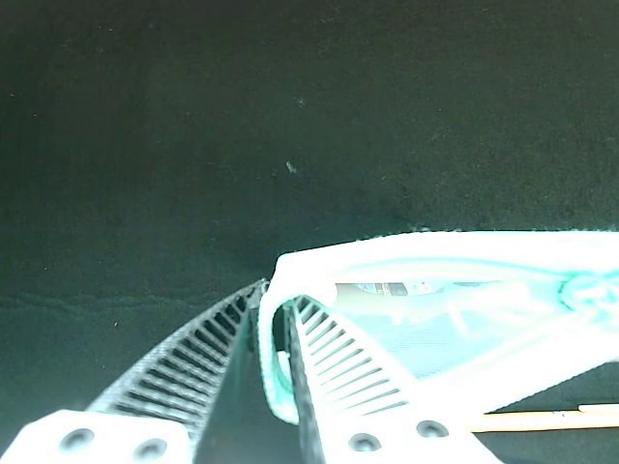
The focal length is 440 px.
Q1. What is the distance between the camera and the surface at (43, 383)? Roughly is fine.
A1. approx. 0.25m

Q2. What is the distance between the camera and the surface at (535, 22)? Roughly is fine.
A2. approx. 0.25m

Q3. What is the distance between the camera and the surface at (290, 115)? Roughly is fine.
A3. approx. 0.26m

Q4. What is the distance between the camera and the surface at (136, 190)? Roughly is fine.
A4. approx. 0.26m

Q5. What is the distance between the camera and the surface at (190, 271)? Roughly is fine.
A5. approx. 0.25m

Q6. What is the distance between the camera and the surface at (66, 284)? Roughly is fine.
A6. approx. 0.25m

